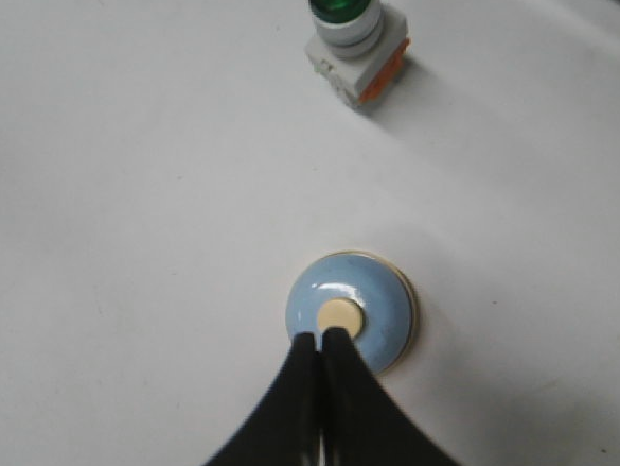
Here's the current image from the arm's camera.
From where the picture was taken, the spot at pixel 12,438 is about 29.2 centimetres away.
The range from the camera to the spot at pixel 531,438 is 24.5 centimetres.
The spot at pixel 74,394 is at a depth of 28.8 centimetres.
The camera's distance to the spot at pixel 268,197 comes out to 28.0 centimetres.
